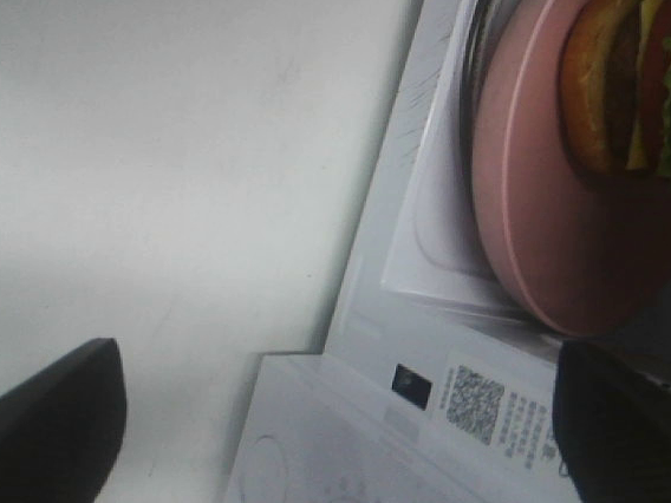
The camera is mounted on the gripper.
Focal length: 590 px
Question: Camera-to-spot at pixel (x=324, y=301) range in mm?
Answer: The picture puts the spot at pixel (x=324, y=301) at a depth of 318 millimeters.

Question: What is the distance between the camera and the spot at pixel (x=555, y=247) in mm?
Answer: The z-distance from the camera to the spot at pixel (x=555, y=247) is 322 millimeters.

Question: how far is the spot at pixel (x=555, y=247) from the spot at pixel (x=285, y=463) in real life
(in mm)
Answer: The distance of the spot at pixel (x=285, y=463) from the spot at pixel (x=555, y=247) is about 181 millimeters.

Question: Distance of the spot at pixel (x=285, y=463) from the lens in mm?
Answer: The camera sees the spot at pixel (x=285, y=463) at a depth of 262 millimeters.

